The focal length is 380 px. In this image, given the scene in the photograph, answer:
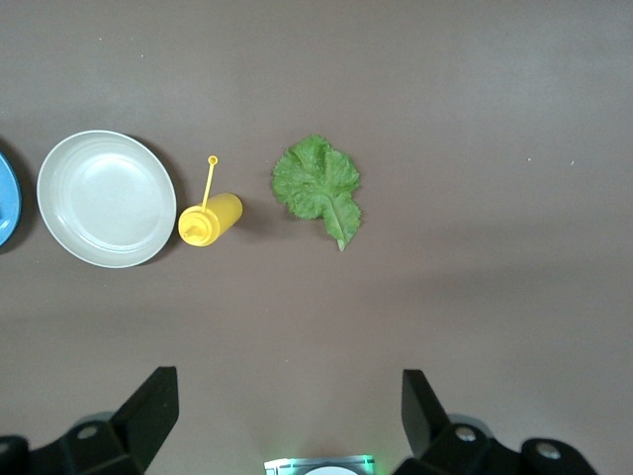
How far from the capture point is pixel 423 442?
117 mm

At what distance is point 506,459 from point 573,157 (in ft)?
1.936

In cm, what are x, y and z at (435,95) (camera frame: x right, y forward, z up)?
(16.5, 53.8, 20.3)

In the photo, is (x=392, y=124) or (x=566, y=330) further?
(x=566, y=330)

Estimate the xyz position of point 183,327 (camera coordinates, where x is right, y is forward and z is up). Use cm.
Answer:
(-22.0, 62.1, -14.3)

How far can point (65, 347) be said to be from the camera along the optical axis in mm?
629

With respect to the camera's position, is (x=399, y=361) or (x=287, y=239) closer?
(x=287, y=239)

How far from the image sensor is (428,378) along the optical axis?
2.119 feet

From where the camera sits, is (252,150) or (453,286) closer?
(252,150)

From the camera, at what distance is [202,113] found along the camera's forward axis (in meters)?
0.542

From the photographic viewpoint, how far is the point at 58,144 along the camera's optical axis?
52.6 cm

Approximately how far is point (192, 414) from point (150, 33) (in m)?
0.602

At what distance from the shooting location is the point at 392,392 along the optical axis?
0.652 metres

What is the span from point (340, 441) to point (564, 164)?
0.583 m

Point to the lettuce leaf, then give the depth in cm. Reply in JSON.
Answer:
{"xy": [318, 189], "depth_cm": 55.4}

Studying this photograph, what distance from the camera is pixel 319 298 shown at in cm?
61.1

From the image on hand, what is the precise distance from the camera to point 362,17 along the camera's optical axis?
0.514 metres

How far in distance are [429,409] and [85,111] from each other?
1.989 feet
